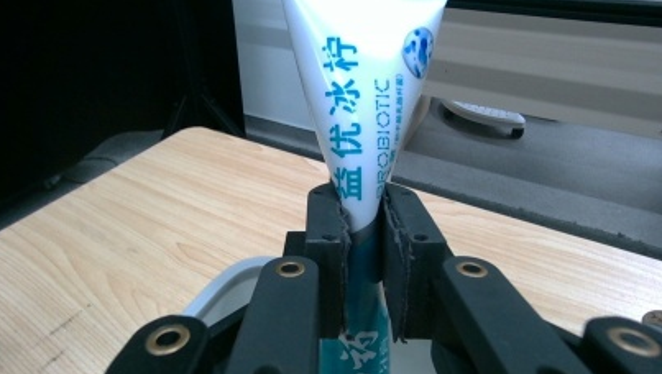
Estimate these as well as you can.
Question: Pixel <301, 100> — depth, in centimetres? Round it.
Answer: 148cm

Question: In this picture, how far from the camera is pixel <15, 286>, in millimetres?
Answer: 283mm

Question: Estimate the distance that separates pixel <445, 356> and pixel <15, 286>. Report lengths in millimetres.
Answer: 353mm

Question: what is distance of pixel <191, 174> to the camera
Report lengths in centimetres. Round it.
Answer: 41cm

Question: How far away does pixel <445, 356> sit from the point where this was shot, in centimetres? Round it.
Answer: 7cm

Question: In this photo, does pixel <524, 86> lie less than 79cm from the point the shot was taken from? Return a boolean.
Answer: false

